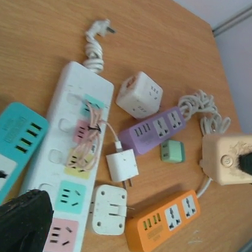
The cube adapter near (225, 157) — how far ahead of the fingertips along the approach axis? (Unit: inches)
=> 5.8
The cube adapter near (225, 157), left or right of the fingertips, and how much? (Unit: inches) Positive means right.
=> +2.8
